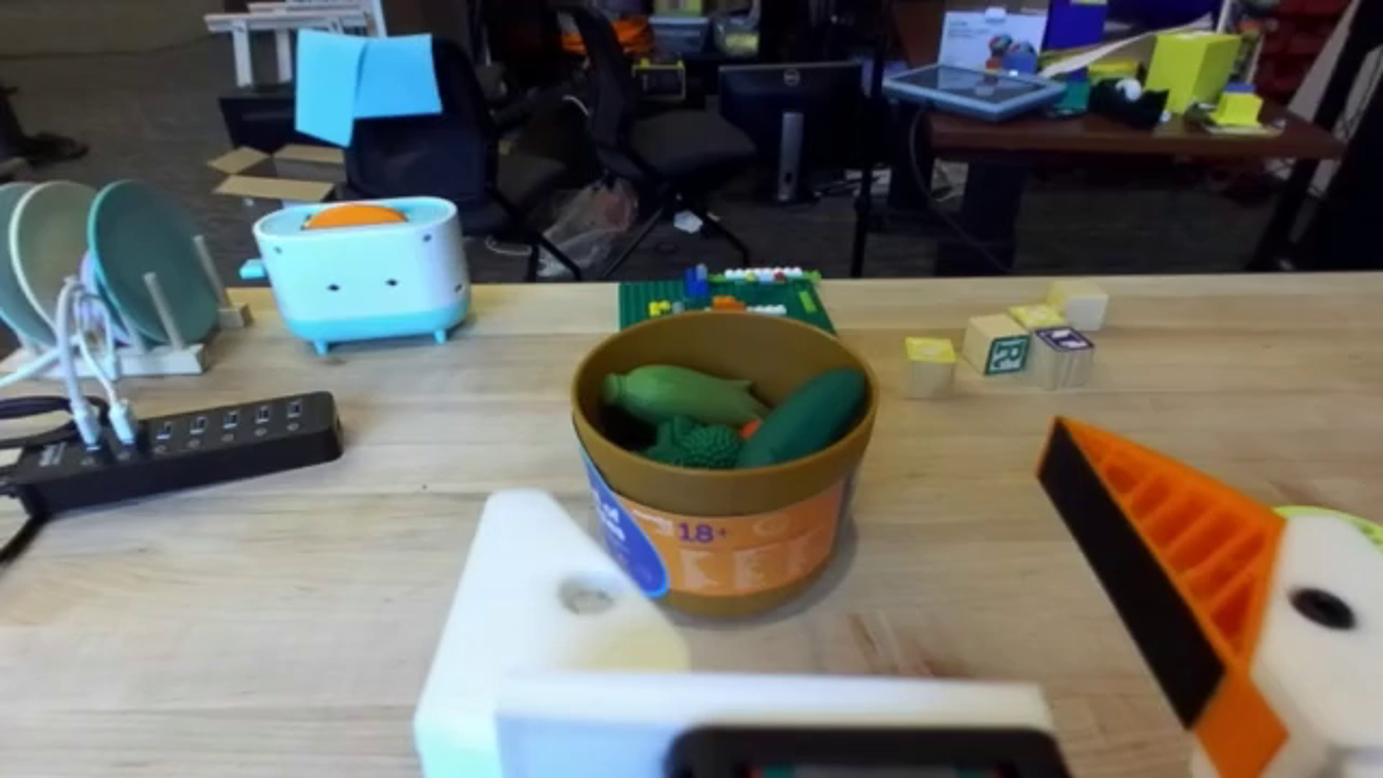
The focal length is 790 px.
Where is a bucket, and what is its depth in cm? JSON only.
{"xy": [718, 532], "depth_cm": 33.0}
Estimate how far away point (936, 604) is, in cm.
37.1
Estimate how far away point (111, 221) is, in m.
0.50
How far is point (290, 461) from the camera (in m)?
0.46
